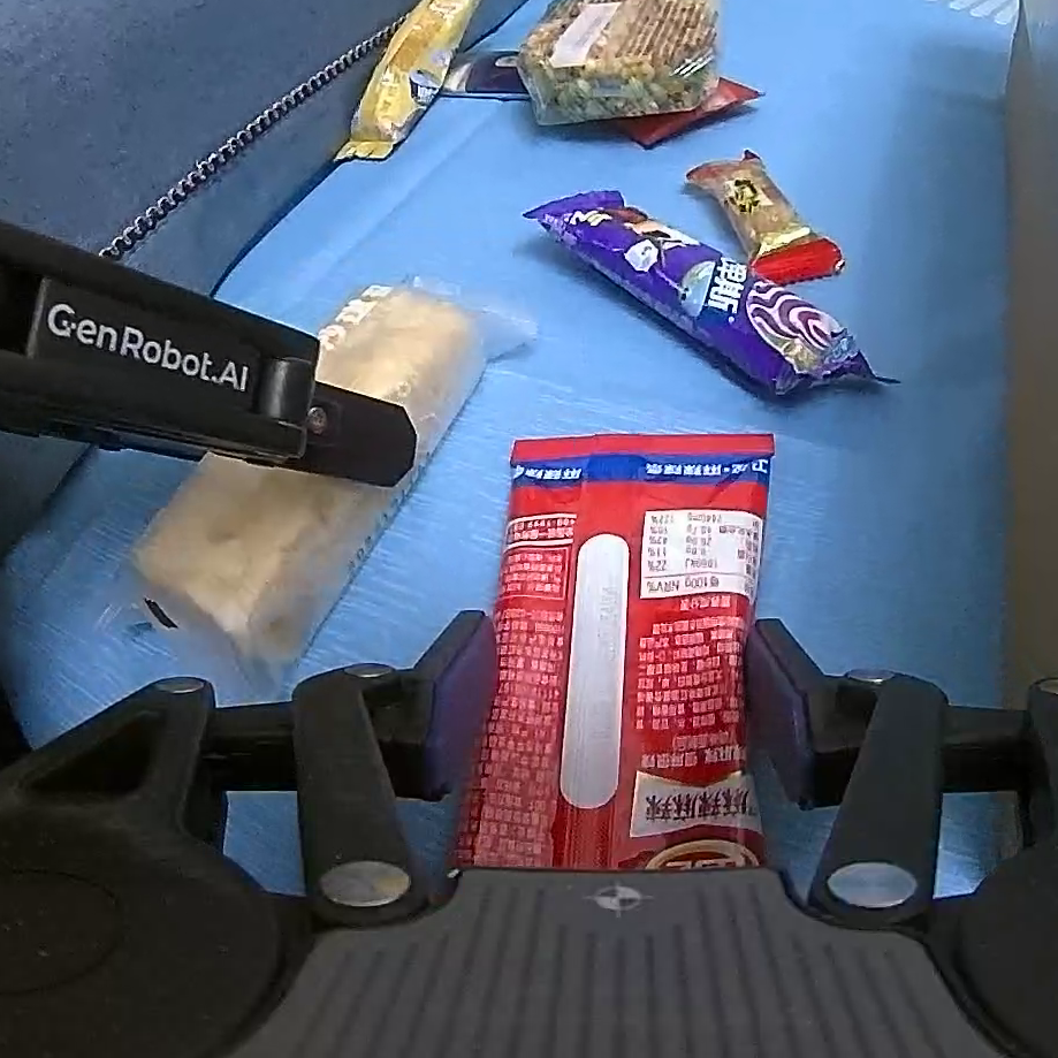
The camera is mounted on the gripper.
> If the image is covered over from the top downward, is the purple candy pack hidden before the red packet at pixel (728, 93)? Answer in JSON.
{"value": "no"}
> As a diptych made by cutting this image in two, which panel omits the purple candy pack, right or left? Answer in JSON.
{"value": "left"}
